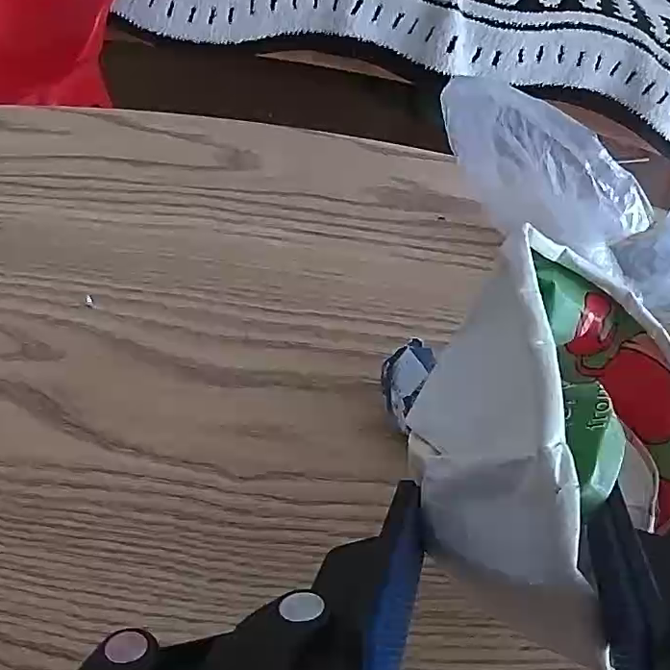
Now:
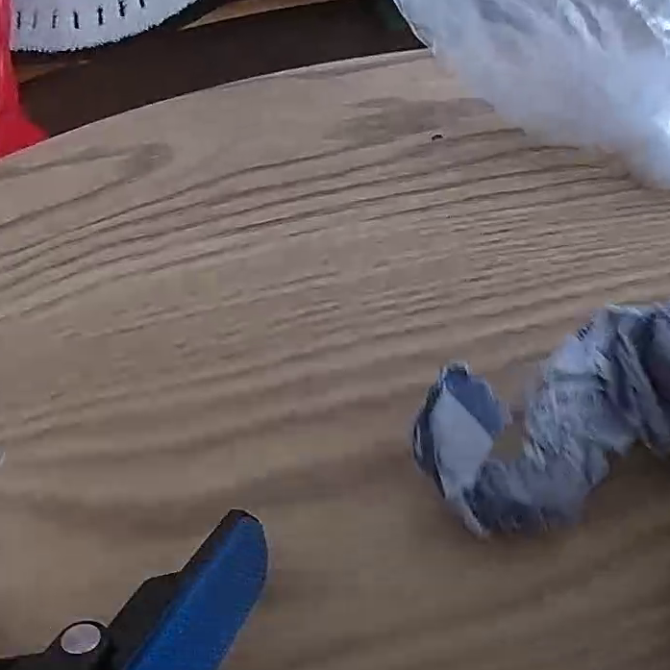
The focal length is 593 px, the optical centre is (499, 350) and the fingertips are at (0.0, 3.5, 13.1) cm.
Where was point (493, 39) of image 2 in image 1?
[498, 166]
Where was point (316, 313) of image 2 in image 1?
[334, 295]
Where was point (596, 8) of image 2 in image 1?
[566, 165]
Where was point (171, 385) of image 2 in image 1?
[230, 303]
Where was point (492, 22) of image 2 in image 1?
[501, 155]
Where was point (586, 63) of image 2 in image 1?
[549, 198]
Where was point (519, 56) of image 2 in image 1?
[511, 181]
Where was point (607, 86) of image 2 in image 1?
[558, 217]
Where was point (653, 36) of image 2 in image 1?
[594, 191]
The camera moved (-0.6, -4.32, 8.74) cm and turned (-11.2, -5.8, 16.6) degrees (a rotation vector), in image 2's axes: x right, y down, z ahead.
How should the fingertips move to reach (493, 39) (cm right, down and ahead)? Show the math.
In image 1: (498, 166)
Lens distortion: too large to triangulate
Estimated depth ≈ 17.7 cm
Right of the camera ≈ -0.2 cm
Down from the camera ≈ -10.3 cm
From the fingertips = (right, down, depth) - fingertips = (-0.2, -10.3, 17.7) - (0.0, 3.5, 13.1) = (-0.2, -13.8, 4.6) cm
Between the fingers? no
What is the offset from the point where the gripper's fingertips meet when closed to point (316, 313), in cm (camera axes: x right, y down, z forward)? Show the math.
In image 1: (334, 295)
Lens distortion: small
With the camera's turn undone = (334, 295) rotated by (11.2, 5.8, -16.6) degrees = (367, 221)
Disparity in y = 221 - 313 = -92 px
Pixels from centre = 221 - 350 = -129 px
Depth = (focal length * move down - pixels from centre * move ahead) / disparity = (593 * (-4.32) - (-129) * 8.74) / (-92) = (-2561.76 - (-1127.46)) / (-92) = -1434.3 / (-92) = 15.6 cm
Right of the camera ≈ -5.0 cm
Down from the camera ≈ -1.0 cm
From the fingertips = (right, down, depth) - fingertips = (-5.0, -1.0, 15.6) - (0.0, 3.5, 13.1) = (-5.0, -4.5, 2.5) cm
Between the fingers? no
